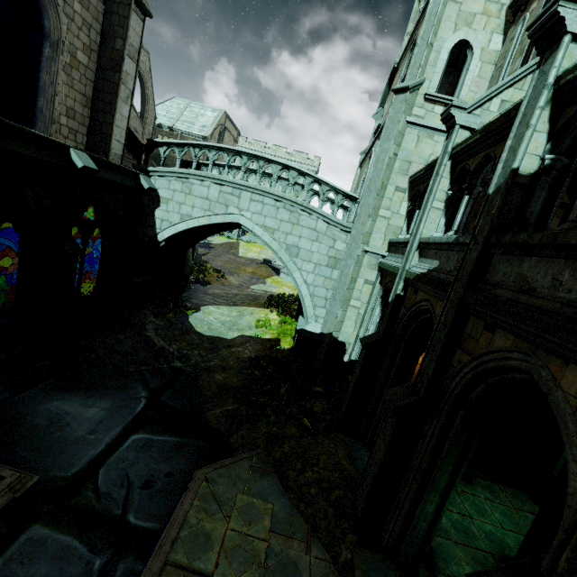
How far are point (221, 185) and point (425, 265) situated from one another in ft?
27.4

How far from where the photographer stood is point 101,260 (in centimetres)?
1133

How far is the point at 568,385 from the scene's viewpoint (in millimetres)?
2918

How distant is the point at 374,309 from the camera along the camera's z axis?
36.1ft

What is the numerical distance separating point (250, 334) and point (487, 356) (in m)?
11.5

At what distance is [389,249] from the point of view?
11.2m

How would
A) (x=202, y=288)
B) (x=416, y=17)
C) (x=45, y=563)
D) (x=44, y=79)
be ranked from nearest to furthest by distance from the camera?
(x=45, y=563), (x=44, y=79), (x=416, y=17), (x=202, y=288)

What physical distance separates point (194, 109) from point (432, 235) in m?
53.0

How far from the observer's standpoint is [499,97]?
7.07 meters

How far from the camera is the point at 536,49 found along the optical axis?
4527 mm

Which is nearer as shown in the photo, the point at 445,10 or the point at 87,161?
the point at 87,161

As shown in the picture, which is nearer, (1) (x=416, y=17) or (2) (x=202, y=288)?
(1) (x=416, y=17)

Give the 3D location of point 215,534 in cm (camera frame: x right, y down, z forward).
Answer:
(-132, 441, 518)

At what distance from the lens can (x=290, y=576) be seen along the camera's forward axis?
4859mm

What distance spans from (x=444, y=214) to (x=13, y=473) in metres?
10.8

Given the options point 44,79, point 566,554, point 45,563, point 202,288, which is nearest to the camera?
point 566,554

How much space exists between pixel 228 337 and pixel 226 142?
50202mm

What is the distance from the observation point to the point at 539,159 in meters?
4.39

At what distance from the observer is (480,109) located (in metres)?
7.16

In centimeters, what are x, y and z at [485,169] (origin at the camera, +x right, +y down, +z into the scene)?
(429, -258, 629)

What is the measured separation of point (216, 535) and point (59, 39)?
1494cm

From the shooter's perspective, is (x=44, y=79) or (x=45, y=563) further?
(x=44, y=79)

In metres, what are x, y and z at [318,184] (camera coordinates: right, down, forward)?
(1.20, -4.15, 11.48)
